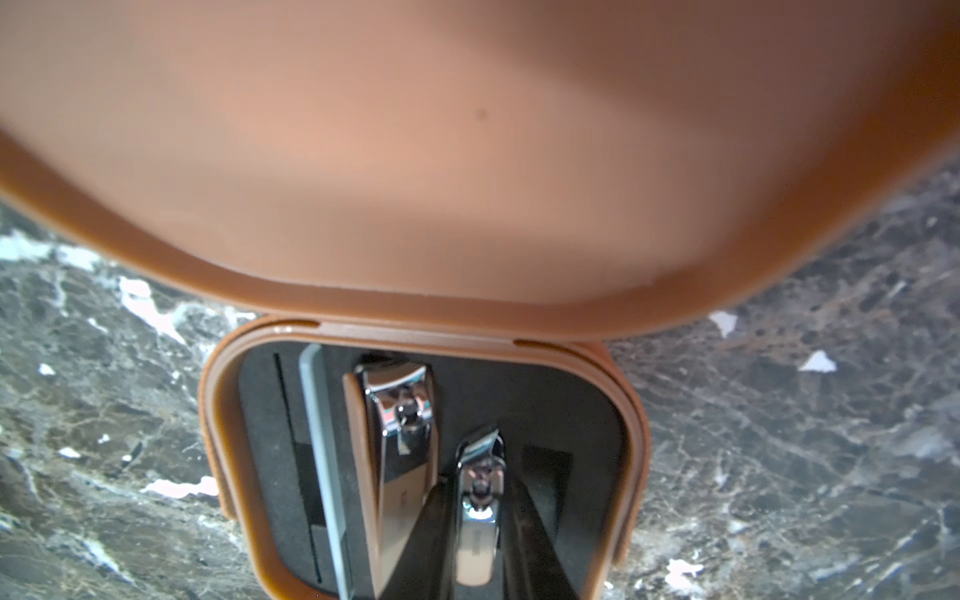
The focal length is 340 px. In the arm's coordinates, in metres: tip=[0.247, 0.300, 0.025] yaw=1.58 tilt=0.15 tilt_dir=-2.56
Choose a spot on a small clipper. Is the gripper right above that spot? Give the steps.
Small clipper: pixel (477, 513)
Spot straight below the gripper: (477, 500)
Error right in the picture: about 0.001 m
Error up in the picture: about 0.004 m
Picture right, in the arm's axes = (cos(yaw), sin(yaw)) = (cos(1.58), sin(1.58)) = (-0.009, 1.000)
Picture up, in the arm's axes = (-sin(yaw), cos(yaw)) = (-1.000, -0.009)
Move = error right * picture right + error up * picture up = 0.001 * (-0.009, 1.000) + 0.004 * (-1.000, -0.009) = (-0.004, 0.001) m
Target = tip + move = (0.247, 0.300) + (-0.004, 0.001) = (0.243, 0.301) m
Length of the move = sqrt((-0.004)^2 + 0.001^2) = 0.004 m
Lined up (within 0.02 m)? 0.004 < 0.02, so yes
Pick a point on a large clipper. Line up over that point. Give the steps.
Large clipper: pixel (399, 448)
Spot straight below the gripper: (477, 500)
Error right in the picture: about -0.018 m
Error up in the picture: about 0.023 m
Picture right, in the arm's axes = (cos(yaw), sin(yaw)) = (cos(1.58), sin(1.58)) = (-0.009, 1.000)
Picture up, in the arm's axes = (-sin(yaw), cos(yaw)) = (-1.000, -0.009)
Move = error right * picture right + error up * picture up = -0.018 * (-0.009, 1.000) + 0.023 * (-1.000, -0.009) = (-0.023, -0.018) m
Target = tip + move = (0.247, 0.300) + (-0.023, -0.018) = (0.224, 0.282) m
Length of the move = sqrt((-0.023)^2 + (-0.018)^2) = 0.029 m
Lined up before moving (within 0.02 m)? 0.029 >= 0.02, so no
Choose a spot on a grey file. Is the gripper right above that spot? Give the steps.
Grey file: pixel (322, 440)
Spot straight below the gripper: (477, 500)
Error right in the picture: about -0.040 m
Error up in the picture: about 0.020 m
Picture right, in the arm's axes = (cos(yaw), sin(yaw)) = (cos(1.58), sin(1.58)) = (-0.009, 1.000)
Picture up, in the arm's axes = (-sin(yaw), cos(yaw)) = (-1.000, -0.009)
Move = error right * picture right + error up * picture up = -0.040 * (-0.009, 1.000) + 0.020 * (-1.000, -0.009) = (-0.020, -0.040) m
Target = tip + move = (0.247, 0.300) + (-0.020, -0.040) = (0.227, 0.260) m
Length of the move = sqrt((-0.020)^2 + (-0.040)^2) = 0.045 m
Lined up (within 0.02 m)? 0.045 >= 0.02, so no
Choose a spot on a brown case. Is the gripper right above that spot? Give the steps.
Brown case: pixel (636, 440)
Spot straight below the gripper: (477, 500)
Error right in the picture: about 0.037 m
Error up in the picture: about 0.027 m
Picture right, in the arm's axes = (cos(yaw), sin(yaw)) = (cos(1.58), sin(1.58)) = (-0.009, 1.000)
Picture up, in the arm's axes = (-sin(yaw), cos(yaw)) = (-1.000, -0.009)
Move = error right * picture right + error up * picture up = 0.037 * (-0.009, 1.000) + 0.027 * (-1.000, -0.009) = (-0.027, 0.037) m
Target = tip + move = (0.247, 0.300) + (-0.027, 0.037) = (0.220, 0.337) m
Length of the move = sqrt((-0.027)^2 + 0.037^2) = 0.046 m
Lined up (within 0.02 m)? 0.046 >= 0.02, so no
